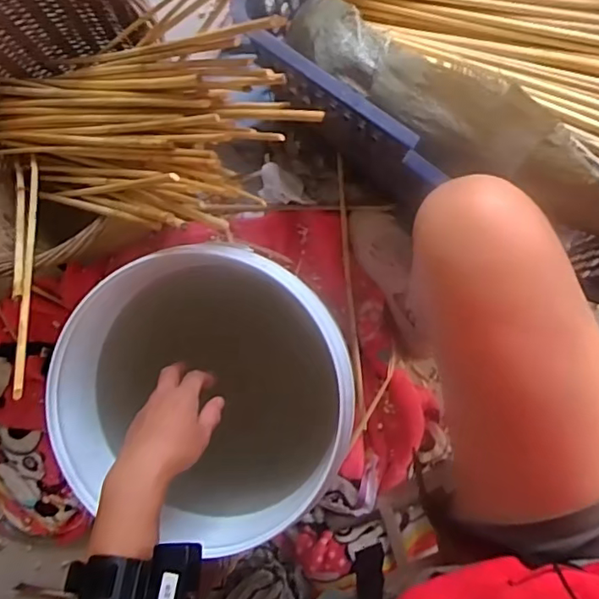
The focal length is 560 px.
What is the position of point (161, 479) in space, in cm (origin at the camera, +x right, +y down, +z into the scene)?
(-11.5, 14.9, 46.5)

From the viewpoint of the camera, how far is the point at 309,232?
83.4 centimetres

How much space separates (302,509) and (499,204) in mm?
319

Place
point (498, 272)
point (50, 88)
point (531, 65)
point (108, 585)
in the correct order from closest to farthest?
point (498, 272) → point (108, 585) → point (531, 65) → point (50, 88)

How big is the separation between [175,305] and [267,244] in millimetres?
184

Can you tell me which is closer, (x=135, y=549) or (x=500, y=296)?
(x=500, y=296)

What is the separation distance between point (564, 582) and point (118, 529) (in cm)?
31.8

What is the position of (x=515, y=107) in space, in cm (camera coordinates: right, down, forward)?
(19.4, -17.2, 50.2)

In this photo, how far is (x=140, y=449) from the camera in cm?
47.8

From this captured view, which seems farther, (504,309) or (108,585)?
(108,585)

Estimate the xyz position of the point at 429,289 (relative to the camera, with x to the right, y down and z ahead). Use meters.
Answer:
(0.094, -0.007, 0.405)

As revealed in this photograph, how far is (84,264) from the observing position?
0.86 metres

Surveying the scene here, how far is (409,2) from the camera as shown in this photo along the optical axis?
24.32 inches

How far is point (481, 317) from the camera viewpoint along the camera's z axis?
38.6cm

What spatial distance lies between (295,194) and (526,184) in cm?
35.5

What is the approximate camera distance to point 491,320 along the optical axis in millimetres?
383

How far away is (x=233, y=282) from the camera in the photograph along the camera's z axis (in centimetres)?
77.9

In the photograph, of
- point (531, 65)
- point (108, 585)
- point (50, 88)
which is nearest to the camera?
point (108, 585)

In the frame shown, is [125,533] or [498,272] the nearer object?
[498,272]

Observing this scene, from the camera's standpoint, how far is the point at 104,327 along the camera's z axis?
60.4 centimetres

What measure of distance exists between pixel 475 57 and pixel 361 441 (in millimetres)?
514

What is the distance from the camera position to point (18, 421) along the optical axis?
2.943 feet
